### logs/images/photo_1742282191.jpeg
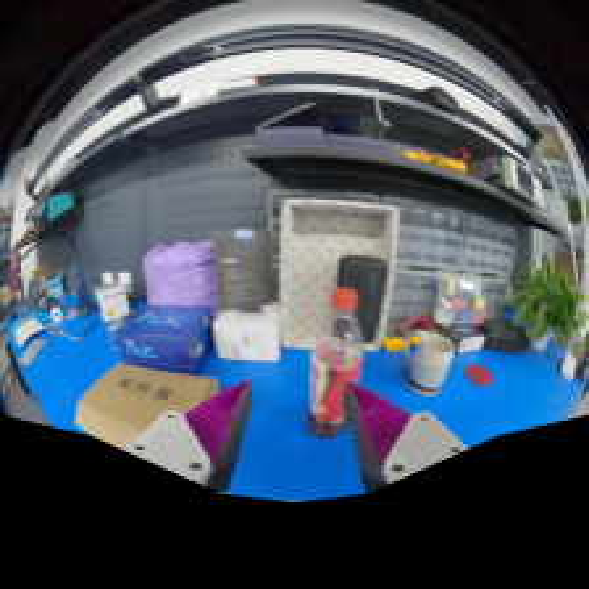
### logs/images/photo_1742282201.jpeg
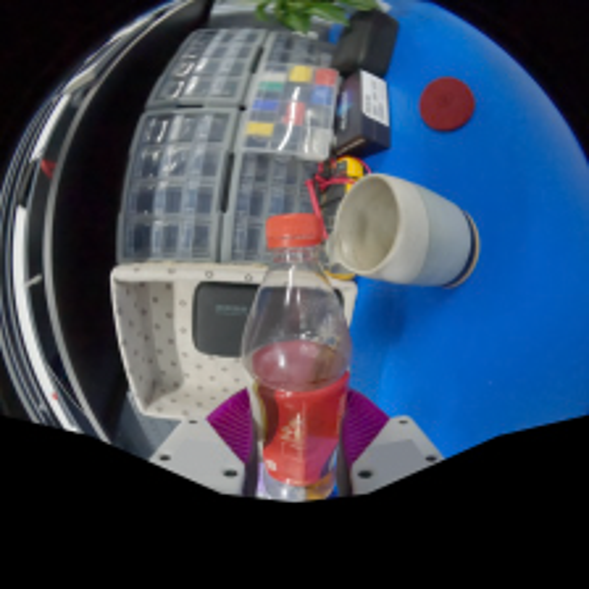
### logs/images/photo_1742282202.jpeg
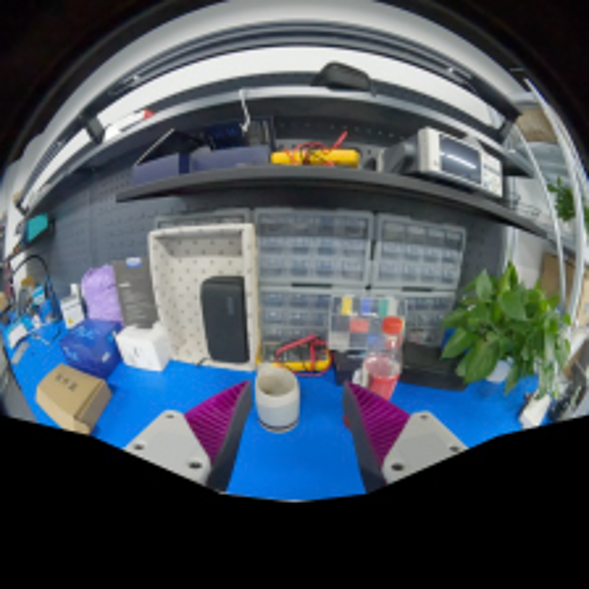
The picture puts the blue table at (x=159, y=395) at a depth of 42 cm.
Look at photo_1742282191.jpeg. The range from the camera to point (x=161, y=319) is 46 cm.
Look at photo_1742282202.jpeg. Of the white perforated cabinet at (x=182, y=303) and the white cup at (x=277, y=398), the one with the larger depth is the white perforated cabinet.
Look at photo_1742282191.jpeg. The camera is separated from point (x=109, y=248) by 79 cm.
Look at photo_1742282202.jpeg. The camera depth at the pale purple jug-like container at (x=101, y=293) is 51 cm.
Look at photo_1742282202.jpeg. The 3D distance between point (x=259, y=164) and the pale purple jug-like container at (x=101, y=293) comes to 60 cm.
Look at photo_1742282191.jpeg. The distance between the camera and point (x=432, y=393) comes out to 37 cm.
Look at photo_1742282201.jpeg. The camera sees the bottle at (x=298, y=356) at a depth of 9 cm.
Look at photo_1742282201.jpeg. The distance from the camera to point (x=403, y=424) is 8 cm.
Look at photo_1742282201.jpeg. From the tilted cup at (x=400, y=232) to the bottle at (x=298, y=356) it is 9 cm.
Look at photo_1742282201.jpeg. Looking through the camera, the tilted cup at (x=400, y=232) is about 12 cm away.
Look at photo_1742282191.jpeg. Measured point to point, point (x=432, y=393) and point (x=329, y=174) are 66 cm apart.
